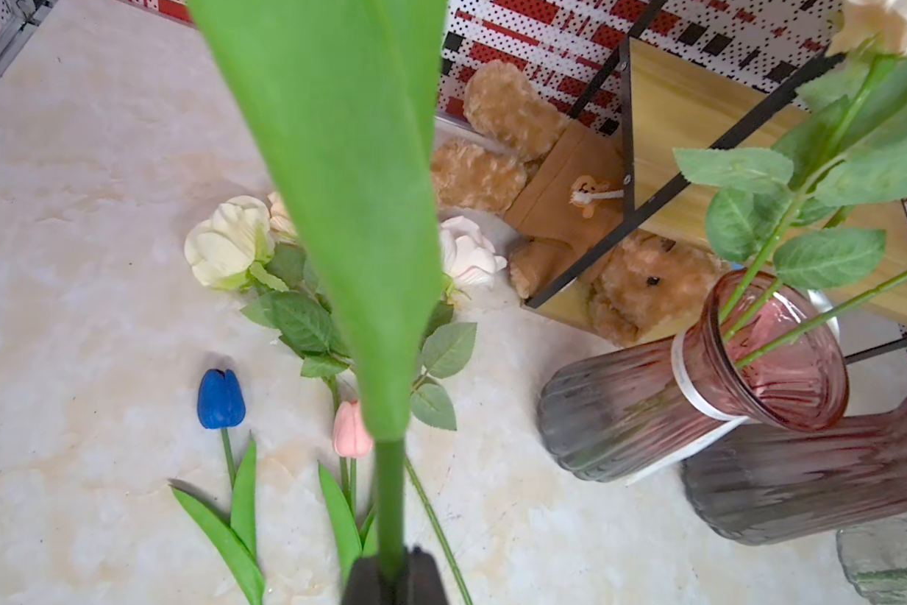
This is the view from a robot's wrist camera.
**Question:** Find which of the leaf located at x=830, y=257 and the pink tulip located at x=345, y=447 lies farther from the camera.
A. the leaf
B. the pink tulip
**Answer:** B

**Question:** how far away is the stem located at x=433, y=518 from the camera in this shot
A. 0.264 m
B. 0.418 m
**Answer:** B

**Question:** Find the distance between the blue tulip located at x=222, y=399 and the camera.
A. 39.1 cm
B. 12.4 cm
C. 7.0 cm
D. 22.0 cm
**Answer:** A

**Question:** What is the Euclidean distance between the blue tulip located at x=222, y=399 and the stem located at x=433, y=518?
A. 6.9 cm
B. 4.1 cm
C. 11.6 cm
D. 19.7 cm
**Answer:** D

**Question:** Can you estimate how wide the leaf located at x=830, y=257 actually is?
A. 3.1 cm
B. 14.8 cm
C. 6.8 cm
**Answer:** A

